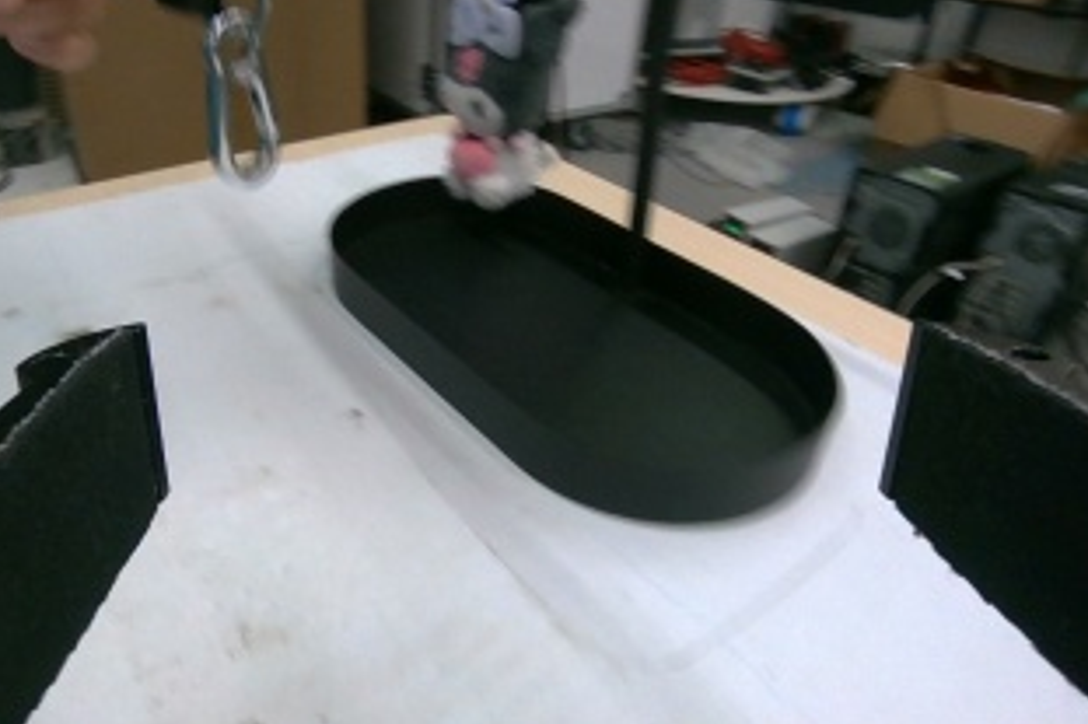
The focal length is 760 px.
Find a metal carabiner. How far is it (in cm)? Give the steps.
Pixel: (236, 29)
Endpoints: (204, 51), (260, 47)
Apparent size = √((260 − 204)² + (51 − 47)²) = 56 px
Actual size ≈ 1.5 cm
Distance = focal length × actual size / apparent size = 760 × 1.5 / 56 = 20.4 cm
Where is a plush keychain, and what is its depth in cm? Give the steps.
Pixel: (505, 33)
Endpoints: (448, 53), (552, 69)
Apparent size = √((552 − 448)² + (69 − 53)²) = 105 px
Actual size ≈ 6.0 cm
Distance = focal length × actual size / apparent size = 760 × 6.0 / 105 = 43.4 cm
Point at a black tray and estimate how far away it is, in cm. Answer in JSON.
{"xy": [648, 386], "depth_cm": 36.1}
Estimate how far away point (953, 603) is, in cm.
26.1
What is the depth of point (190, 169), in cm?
63.1
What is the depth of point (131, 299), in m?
0.423
